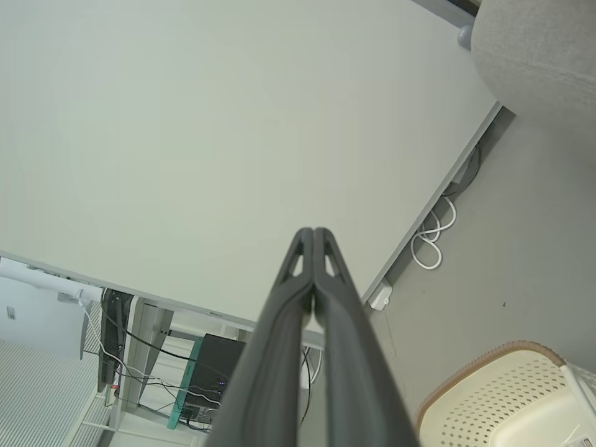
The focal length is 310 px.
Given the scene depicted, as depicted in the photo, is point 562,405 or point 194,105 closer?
point 562,405

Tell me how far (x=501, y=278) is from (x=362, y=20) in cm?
58.0

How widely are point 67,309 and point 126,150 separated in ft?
2.098

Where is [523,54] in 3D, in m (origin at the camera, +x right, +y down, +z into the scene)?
(0.209, -0.157, 0.259)

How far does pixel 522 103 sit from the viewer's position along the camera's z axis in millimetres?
298

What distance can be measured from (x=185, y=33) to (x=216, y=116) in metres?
0.162

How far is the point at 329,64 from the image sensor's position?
0.609m

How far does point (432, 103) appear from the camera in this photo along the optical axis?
648 millimetres

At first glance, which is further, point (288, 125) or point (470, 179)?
point (470, 179)

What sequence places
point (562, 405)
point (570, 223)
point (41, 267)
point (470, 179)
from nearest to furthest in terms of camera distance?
point (562, 405) < point (570, 223) < point (470, 179) < point (41, 267)

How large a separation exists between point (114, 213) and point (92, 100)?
27.8cm

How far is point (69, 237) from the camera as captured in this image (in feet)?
2.727

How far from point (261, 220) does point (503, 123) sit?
2.152 ft

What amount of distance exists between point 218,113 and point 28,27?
380 millimetres

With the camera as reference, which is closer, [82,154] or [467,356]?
[467,356]

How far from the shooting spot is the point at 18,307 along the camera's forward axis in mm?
974

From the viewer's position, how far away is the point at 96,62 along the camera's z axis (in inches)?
23.86

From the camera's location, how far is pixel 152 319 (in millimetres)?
1159

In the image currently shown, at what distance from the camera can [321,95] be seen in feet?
2.105

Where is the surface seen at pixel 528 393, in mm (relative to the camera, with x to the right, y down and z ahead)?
(346, 256, 422)

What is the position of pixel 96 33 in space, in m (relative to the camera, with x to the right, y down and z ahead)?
(-0.386, -0.365, 0.579)

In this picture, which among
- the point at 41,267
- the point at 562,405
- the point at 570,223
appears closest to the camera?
the point at 562,405

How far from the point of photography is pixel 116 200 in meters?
0.773
